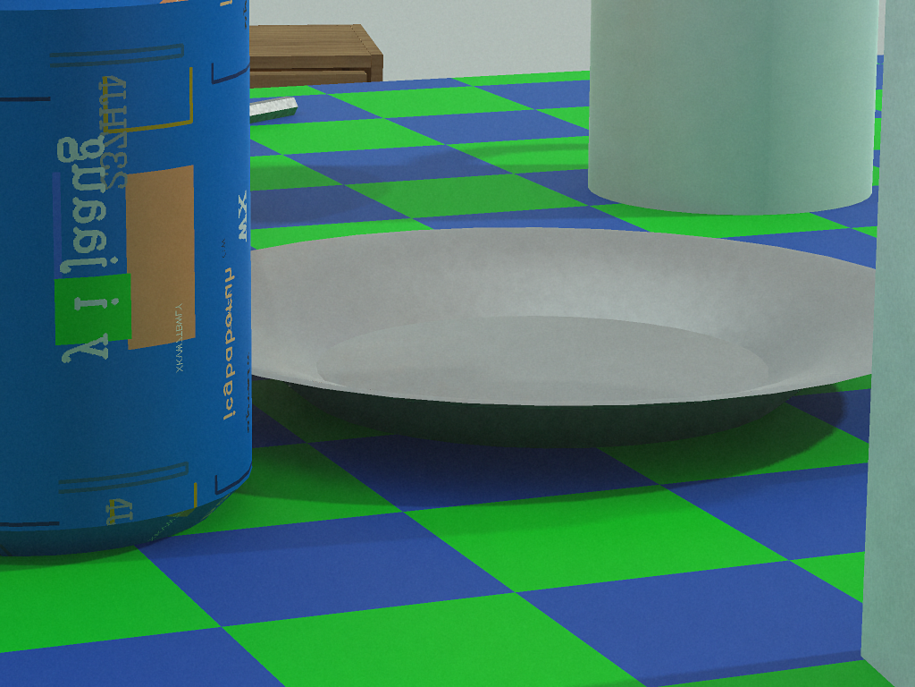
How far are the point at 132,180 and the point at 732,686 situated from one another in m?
0.125

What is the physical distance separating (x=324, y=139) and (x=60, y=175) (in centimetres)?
40.9

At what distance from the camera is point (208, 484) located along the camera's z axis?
1.748 ft

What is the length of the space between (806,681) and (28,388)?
132mm

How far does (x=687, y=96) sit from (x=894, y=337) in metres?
0.351

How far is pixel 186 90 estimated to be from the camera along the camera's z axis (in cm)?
51.4

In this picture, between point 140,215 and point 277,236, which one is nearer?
point 140,215

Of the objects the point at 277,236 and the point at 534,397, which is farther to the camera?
the point at 277,236

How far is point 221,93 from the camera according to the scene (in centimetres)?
52.2

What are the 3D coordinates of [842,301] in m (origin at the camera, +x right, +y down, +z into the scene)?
(0.077, -0.008, 0.655)

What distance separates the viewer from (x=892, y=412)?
0.462 meters

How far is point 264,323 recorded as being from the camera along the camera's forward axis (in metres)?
0.644

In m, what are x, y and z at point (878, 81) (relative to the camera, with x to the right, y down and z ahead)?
(0.132, -0.082, 1.026)

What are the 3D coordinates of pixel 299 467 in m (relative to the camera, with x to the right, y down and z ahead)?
(-0.028, 0.022, 0.578)

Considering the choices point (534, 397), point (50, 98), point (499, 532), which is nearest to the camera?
point (50, 98)

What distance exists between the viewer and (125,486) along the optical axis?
521 mm

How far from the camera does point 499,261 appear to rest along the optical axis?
0.694 meters

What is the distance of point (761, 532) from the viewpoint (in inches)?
21.29

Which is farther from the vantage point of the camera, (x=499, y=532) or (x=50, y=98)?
(x=499, y=532)

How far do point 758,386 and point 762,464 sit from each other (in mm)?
41

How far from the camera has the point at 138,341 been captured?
51.6 cm

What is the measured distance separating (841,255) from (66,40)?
11.92 inches

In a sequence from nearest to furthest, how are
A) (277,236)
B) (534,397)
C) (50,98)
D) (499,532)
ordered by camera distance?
(50,98) < (499,532) < (534,397) < (277,236)
